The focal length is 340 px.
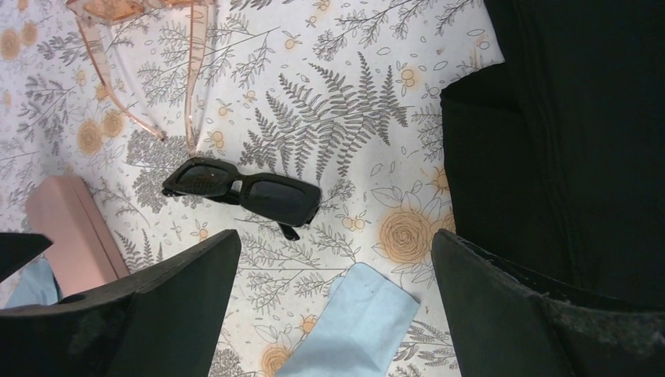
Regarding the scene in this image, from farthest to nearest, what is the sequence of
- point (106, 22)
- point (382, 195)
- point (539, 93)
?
point (106, 22) > point (382, 195) > point (539, 93)

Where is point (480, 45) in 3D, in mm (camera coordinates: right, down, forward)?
(103, -104, 239)

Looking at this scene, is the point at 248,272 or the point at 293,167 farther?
the point at 248,272

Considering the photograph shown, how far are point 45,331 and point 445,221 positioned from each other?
0.787ft

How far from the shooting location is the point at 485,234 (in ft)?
0.783

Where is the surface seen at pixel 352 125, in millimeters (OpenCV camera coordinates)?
(13, -54, 275)

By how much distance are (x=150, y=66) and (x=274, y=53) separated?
0.146m

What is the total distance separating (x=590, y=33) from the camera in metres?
0.200

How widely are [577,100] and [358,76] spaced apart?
5.89 inches

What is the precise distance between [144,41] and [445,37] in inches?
11.67

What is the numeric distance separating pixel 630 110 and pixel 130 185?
1.408ft

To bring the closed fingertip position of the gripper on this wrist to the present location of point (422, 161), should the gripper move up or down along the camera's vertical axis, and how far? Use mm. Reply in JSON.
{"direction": "up", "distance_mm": 42}

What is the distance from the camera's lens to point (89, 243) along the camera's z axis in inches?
13.99

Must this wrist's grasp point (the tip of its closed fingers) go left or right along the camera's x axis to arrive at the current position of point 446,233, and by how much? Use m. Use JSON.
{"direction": "right", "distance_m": 0.045}

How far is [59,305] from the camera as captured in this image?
0.218 ft

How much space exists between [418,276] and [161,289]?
0.213 metres

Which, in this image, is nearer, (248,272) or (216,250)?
(216,250)

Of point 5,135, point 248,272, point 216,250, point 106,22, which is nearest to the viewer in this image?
point 216,250

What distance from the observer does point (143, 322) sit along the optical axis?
0.077 m

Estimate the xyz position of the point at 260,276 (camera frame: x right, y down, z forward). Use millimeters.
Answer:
(-70, 77, 314)

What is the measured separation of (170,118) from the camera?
0.339 meters

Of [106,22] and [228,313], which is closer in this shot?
[228,313]

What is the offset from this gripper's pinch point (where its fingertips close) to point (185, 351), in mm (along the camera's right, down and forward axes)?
(-43, 28, -52)

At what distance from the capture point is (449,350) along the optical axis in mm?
259

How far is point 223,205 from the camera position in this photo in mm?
323

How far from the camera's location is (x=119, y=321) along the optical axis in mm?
69

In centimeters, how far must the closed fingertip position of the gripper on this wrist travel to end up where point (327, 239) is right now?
14.1
